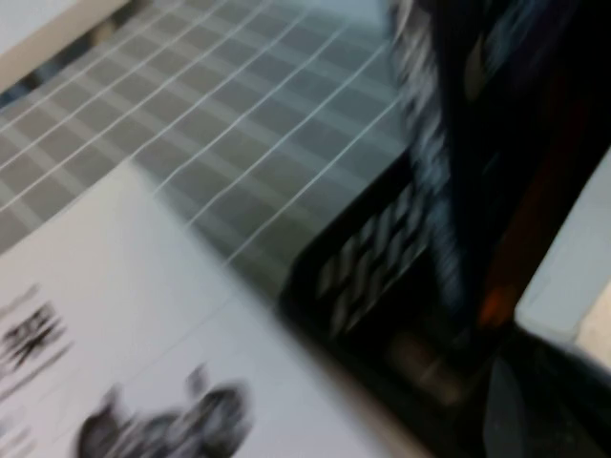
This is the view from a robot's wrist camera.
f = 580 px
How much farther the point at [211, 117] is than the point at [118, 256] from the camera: 6.8 inches.
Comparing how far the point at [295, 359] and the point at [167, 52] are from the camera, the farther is the point at [167, 52].
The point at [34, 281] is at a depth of 10.4 inches.
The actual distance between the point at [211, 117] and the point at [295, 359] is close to 10.5 inches.
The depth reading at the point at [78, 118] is 18.3 inches.
